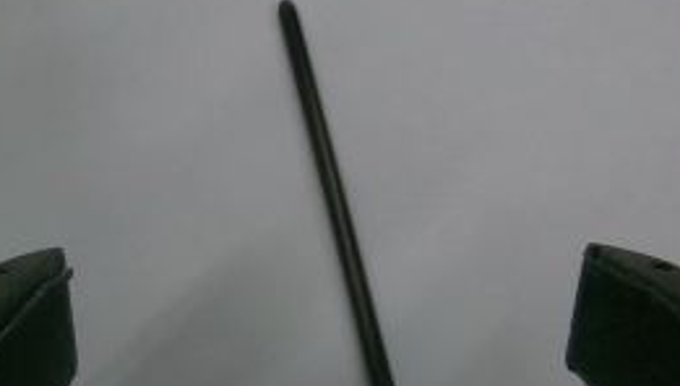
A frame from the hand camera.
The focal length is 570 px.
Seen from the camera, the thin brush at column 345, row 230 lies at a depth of 15.2cm.
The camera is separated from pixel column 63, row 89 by 14.8cm.
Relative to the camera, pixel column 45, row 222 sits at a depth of 13.7cm.
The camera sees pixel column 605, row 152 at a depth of 17.6cm.
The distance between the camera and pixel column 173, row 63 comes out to 15.7cm.
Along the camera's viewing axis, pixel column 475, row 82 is 17.4cm out.
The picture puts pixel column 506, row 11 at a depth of 18.4cm.
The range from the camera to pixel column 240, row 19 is 16.5cm.
